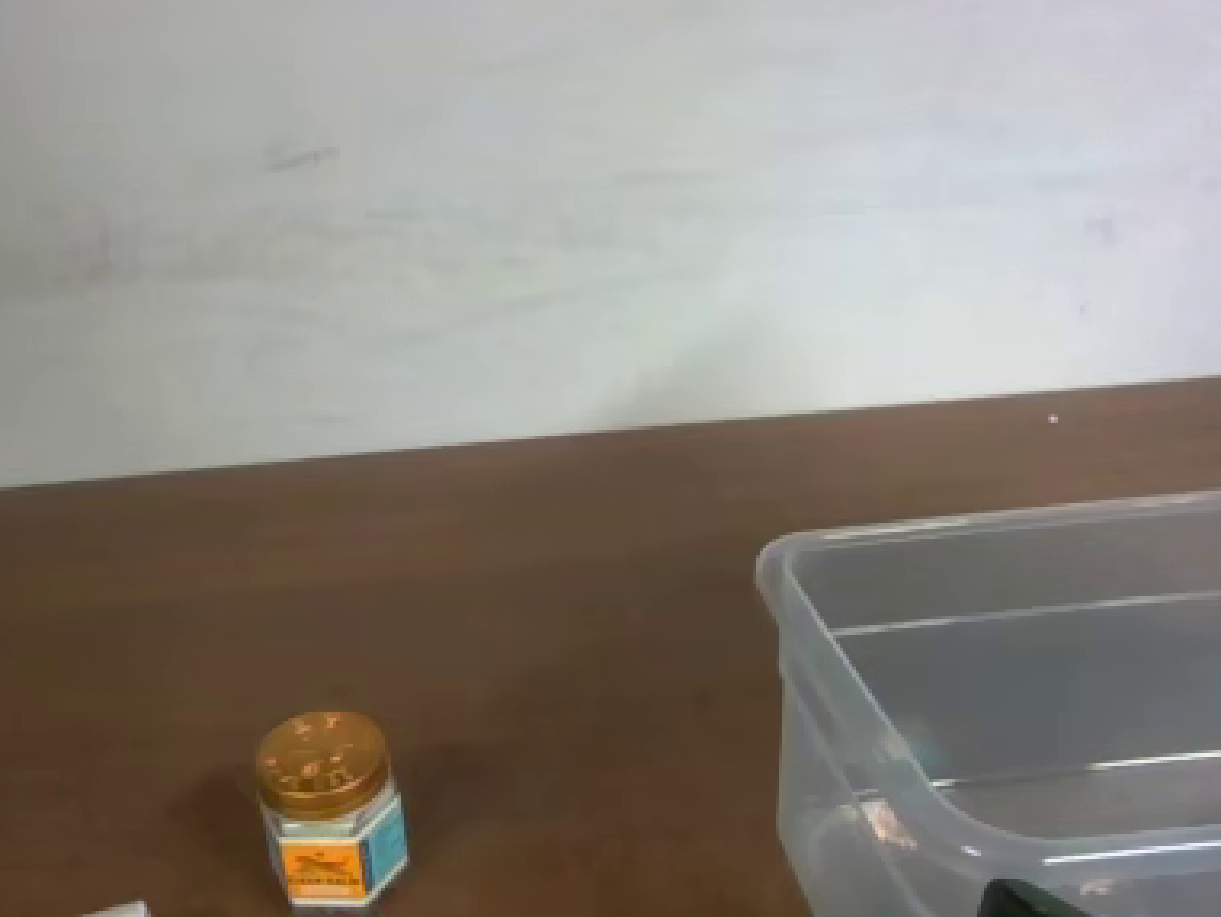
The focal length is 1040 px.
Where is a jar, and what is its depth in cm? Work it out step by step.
Pixel: (322, 761)
Endpoints: (313, 712), (350, 907)
Size in the image = √((350 - 313)² + (907 - 712)²) = 198 px
Actual size ≈ 5.9 cm
Depth = focal length × actual size / size in the image = 1040 × 5.9 / 198 = 31.0 cm
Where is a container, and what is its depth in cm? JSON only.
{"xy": [1142, 700], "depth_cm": 32.5}
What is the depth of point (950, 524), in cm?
29.1
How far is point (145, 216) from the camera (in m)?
0.55
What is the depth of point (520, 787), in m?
0.36
